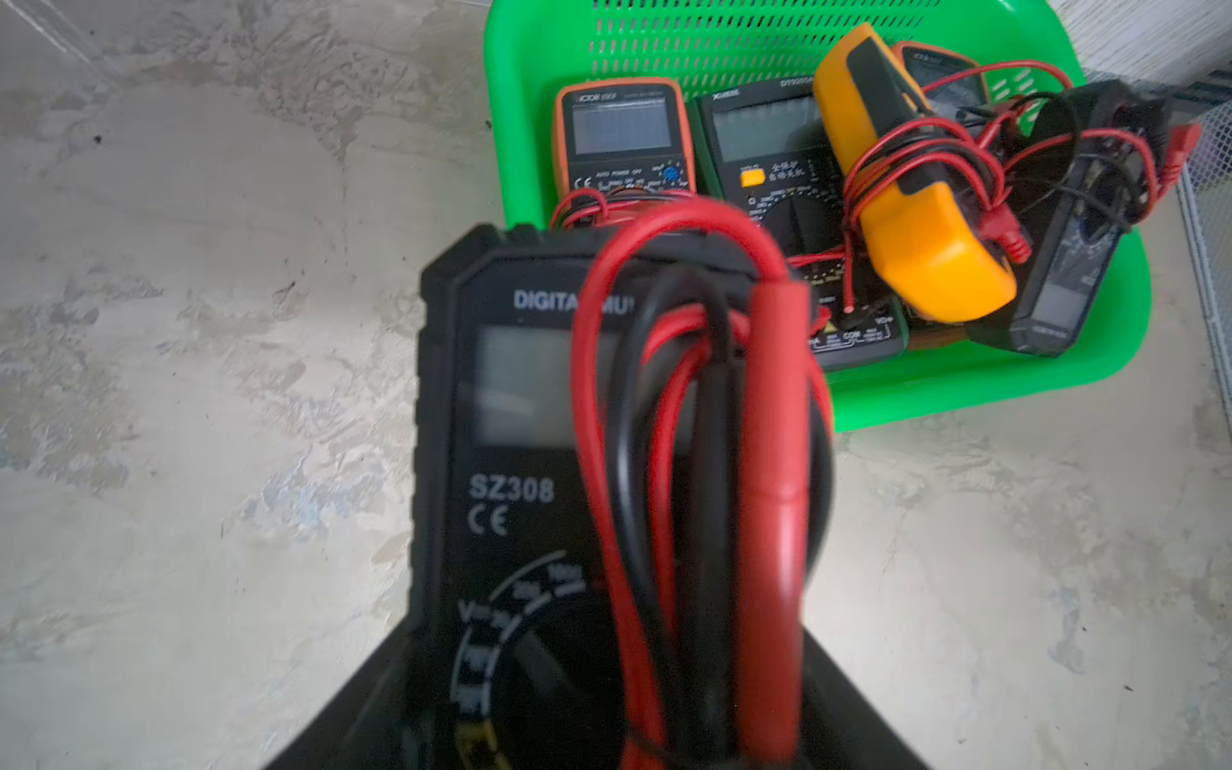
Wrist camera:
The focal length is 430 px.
- the orange multimeter at (622, 140) breadth: 8cm.
- the black multimeter at (767, 162) distance from the orange multimeter at (622, 140): 8cm.
- the basket at (716, 43) camera range: 27cm.
